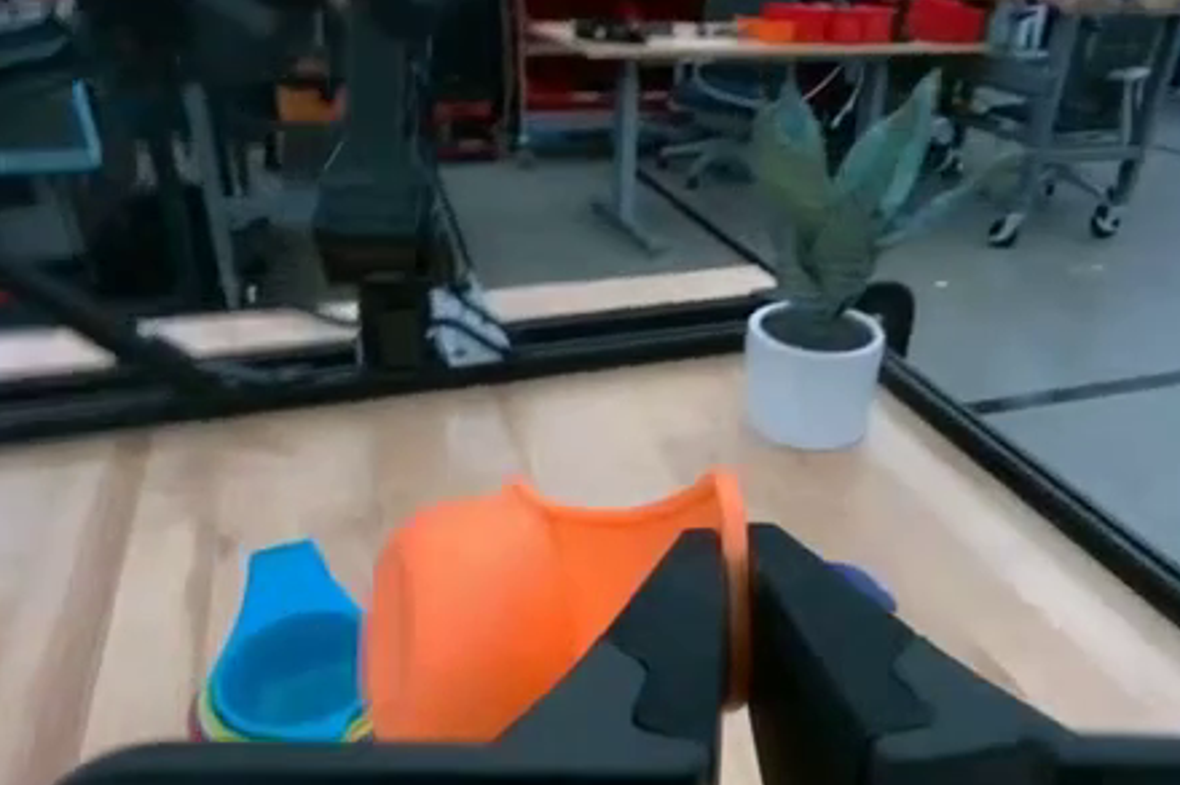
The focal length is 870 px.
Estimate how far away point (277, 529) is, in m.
0.501
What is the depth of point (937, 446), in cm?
61.4
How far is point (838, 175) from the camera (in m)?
0.535
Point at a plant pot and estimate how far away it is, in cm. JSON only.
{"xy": [811, 387], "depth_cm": 58.0}
